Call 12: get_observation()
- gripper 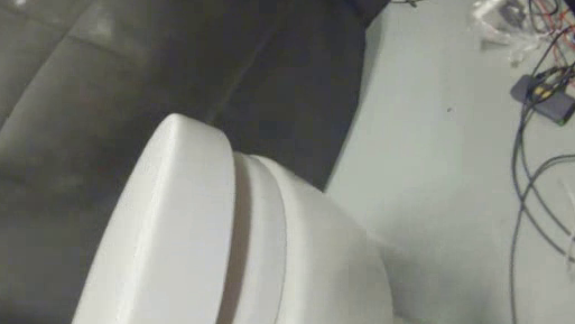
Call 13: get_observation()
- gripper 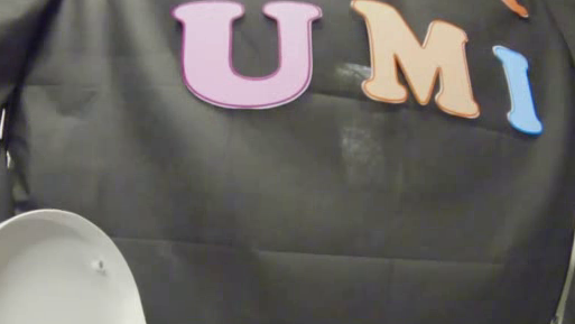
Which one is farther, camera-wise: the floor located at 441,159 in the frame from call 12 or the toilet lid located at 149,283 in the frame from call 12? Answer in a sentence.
Depth comparison of the floor located at 441,159 in the frame from call 12 and the toilet lid located at 149,283 in the frame from call 12: the farther is the floor.

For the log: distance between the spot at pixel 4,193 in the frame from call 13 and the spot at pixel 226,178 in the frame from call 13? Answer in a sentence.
A string stretched from the spot at pixel 4,193 in the frame from call 13 to the spot at pixel 226,178 in the frame from call 13 would measure 44.7 centimeters.

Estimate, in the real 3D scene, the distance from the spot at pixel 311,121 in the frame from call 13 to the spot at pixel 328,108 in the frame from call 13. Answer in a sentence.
The estimated distance from the spot at pixel 328,108 in the frame from call 13 to the spot at pixel 311,121 in the frame from call 13 is 5.1 centimeters.

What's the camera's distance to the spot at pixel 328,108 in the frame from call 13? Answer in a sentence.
Seen from the camera, the spot at pixel 328,108 in the frame from call 13 lies at a depth of 77.0 centimeters.

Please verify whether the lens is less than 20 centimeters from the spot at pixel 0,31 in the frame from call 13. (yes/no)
no

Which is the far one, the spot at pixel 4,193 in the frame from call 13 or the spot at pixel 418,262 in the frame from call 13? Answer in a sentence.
Of the spot at pixel 4,193 in the frame from call 13 and the spot at pixel 418,262 in the frame from call 13, the one with the larger depth is the spot at pixel 418,262 in the frame from call 13.

